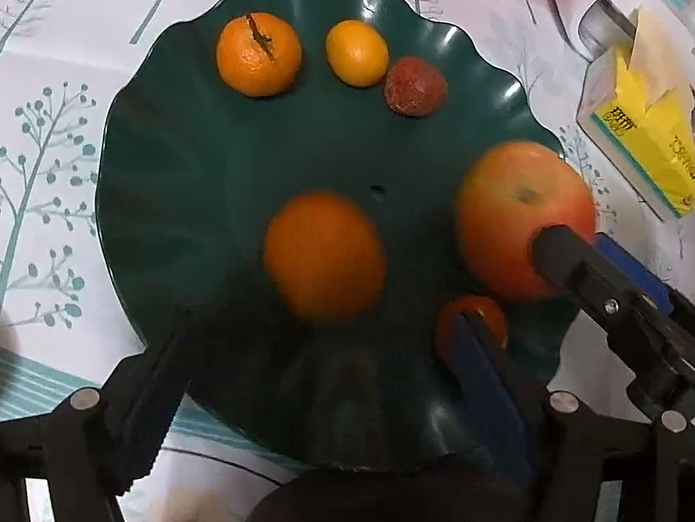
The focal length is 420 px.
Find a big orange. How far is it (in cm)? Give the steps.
Position in the image: (323, 255)
Edge pixels: (291, 199), (357, 314)
Span in the image = √((357 − 291)² + (314 − 199)²) = 133 px
True span ≈ 4.7 cm
Distance from the camera = focal length × true span / span in the image = 420 × 4.7 / 133 = 14.8 cm
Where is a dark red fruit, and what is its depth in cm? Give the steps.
Position in the image: (415, 85)
Edge pixels: (387, 73), (442, 105)
Span in the image = √((442 − 387)² + (105 − 73)²) = 64 px
True span ≈ 3.2 cm
Distance from the camera = focal length × true span / span in the image = 420 × 3.2 / 64 = 21.0 cm
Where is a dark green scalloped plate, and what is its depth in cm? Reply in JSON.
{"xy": [186, 156], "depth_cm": 16.8}
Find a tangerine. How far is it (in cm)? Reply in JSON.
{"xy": [258, 54], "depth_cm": 16.7}
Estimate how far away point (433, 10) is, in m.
0.276
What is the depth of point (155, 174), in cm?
15.4
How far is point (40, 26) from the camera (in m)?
0.180
